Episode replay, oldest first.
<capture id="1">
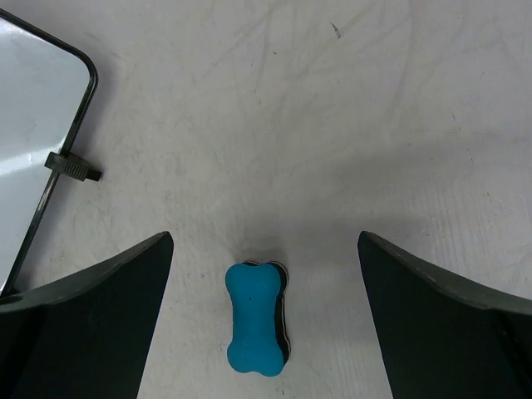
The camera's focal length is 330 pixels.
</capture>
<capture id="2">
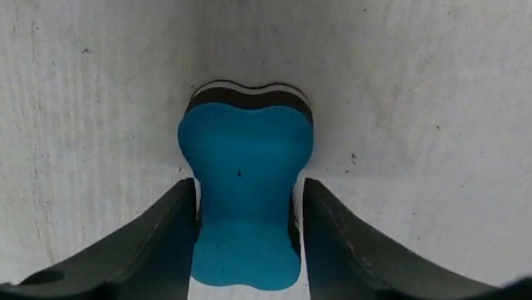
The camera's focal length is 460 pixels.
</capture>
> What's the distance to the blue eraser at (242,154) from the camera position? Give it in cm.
13.3 centimetres.
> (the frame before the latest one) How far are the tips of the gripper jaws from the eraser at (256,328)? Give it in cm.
8.5 centimetres.
